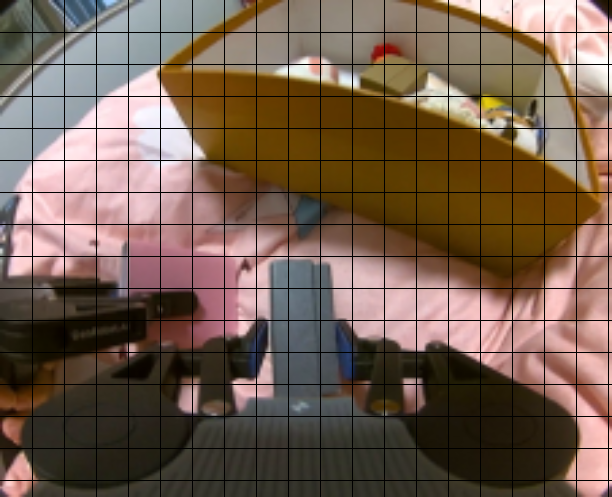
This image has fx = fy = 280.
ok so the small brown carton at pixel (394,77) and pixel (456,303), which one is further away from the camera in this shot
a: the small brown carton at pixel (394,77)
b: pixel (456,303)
a
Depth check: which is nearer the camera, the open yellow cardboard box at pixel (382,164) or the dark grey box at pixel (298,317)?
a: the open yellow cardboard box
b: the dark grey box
b
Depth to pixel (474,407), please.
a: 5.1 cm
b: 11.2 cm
a
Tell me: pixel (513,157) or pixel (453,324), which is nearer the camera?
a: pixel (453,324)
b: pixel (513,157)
b
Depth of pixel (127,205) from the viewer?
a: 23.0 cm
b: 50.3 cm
a
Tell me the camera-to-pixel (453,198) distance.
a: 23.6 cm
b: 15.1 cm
b
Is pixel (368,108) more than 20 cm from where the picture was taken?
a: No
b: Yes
a
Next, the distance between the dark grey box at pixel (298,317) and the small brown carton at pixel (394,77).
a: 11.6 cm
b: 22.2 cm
b
